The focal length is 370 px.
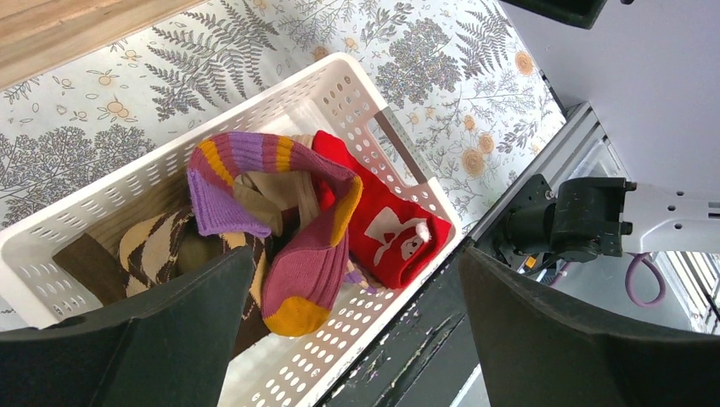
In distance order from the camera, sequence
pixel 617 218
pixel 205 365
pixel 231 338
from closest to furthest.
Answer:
pixel 205 365, pixel 231 338, pixel 617 218

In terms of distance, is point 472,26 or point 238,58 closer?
point 238,58

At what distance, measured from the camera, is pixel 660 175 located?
0.64m

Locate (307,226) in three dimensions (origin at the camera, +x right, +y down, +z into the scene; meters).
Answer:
(-0.043, 0.015, 0.288)

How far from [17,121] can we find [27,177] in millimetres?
44

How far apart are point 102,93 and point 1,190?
0.10m

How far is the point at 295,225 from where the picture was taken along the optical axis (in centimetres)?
32.6

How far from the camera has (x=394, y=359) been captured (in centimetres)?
39.9

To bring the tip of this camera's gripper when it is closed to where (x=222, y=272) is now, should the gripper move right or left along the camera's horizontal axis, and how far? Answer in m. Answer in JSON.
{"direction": "left", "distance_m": 0.042}

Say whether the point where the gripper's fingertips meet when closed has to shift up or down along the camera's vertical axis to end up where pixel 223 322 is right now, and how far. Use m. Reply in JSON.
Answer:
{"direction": "down", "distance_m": 0.019}

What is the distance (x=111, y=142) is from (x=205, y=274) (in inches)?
10.56

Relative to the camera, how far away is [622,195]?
1.216 ft

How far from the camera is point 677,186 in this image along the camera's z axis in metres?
0.63

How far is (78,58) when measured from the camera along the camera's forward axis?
0.992 ft

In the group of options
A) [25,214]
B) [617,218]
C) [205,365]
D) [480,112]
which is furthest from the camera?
[480,112]

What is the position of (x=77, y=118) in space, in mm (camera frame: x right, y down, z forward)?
(-234, -73, 297)

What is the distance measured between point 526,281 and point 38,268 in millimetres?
290

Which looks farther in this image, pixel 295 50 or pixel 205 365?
pixel 295 50

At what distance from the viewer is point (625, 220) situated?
1.181 ft

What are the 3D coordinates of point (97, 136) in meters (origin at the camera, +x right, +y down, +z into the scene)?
(-0.221, -0.060, 0.301)

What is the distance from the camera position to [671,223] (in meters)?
0.34

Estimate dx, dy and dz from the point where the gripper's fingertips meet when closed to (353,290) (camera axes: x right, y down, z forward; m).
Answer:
(-0.006, 0.067, 0.226)

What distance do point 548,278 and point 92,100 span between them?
1.904 ft

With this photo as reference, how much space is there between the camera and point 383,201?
0.37m

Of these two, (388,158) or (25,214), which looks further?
(388,158)

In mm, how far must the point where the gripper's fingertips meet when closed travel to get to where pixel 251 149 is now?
137

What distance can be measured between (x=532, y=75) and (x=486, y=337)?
586 millimetres
